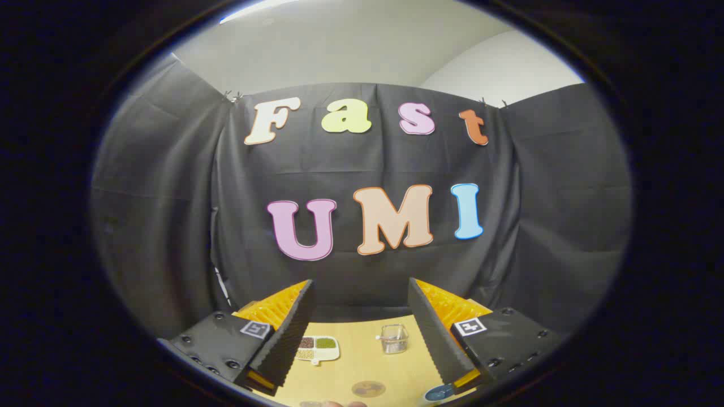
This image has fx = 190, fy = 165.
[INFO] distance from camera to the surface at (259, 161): 71 centimeters
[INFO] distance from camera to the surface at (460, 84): 162 centimeters
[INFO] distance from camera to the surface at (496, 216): 91 centimeters
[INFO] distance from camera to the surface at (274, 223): 70 centimeters
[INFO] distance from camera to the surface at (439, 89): 201 centimeters
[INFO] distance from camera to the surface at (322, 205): 74 centimeters
